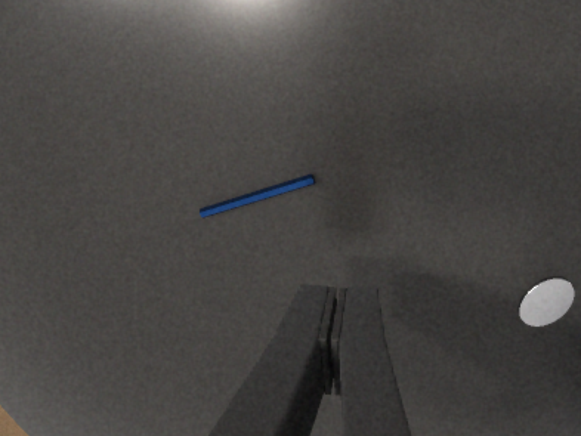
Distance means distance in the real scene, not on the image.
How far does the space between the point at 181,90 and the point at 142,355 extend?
133 millimetres

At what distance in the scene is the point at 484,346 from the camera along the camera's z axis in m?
0.134

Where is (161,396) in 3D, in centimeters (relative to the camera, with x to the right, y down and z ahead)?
(-7.5, 10.1, 19.1)

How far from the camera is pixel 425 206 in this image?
0.112m

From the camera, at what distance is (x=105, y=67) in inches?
4.49

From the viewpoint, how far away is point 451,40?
89 millimetres

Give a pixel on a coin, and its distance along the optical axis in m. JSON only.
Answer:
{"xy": [546, 300], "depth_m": 0.118}

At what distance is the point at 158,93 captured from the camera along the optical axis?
0.374 feet

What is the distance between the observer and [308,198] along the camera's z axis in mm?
119

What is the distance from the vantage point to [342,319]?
84 millimetres

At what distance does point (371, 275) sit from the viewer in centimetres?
12.7

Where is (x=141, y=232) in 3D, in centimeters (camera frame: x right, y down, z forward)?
(-5.8, 0.7, 14.0)
